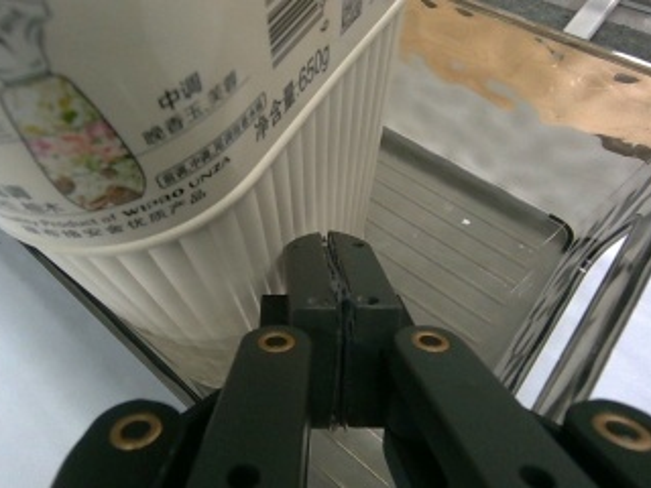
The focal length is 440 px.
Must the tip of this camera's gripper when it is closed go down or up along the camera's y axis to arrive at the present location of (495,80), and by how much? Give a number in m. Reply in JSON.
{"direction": "up", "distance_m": 0.067}

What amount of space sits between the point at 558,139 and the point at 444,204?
51mm

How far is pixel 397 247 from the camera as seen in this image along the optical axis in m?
0.19

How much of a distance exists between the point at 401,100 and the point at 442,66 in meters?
0.03

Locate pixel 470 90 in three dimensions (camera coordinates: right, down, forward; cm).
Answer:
(5.6, -6.0, 17.8)

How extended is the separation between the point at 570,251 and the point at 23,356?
0.743 feet

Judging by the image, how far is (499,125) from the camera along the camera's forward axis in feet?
0.60

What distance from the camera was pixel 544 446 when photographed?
0.175 ft

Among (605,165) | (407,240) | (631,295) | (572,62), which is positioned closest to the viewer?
(631,295)

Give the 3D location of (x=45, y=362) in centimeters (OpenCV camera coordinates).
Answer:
(-11.2, 4.8, 16.7)

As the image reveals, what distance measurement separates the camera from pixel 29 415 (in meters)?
0.16

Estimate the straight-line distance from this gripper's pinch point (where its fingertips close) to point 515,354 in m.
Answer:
0.09

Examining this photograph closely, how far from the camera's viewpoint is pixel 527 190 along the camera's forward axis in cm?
19.8

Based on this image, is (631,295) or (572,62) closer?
(631,295)

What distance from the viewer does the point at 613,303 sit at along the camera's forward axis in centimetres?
10.4

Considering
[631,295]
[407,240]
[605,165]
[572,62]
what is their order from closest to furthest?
[631,295]
[572,62]
[605,165]
[407,240]

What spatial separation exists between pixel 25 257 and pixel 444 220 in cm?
18.9

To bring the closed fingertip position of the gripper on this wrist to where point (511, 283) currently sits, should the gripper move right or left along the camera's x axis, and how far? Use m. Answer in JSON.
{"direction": "right", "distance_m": 0.076}

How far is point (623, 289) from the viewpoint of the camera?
0.10 m

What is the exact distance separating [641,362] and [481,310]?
0.06 m

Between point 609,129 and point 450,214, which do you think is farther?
point 450,214

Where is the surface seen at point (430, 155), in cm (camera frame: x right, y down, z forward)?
(4.9, -4.2, 21.5)

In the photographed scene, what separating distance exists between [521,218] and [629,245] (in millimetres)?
79

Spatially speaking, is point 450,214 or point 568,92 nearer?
point 568,92

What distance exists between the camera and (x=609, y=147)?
0.528ft

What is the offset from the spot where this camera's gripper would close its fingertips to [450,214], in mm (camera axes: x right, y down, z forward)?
(56, -19, 88)

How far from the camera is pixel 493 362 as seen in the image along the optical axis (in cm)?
17.1
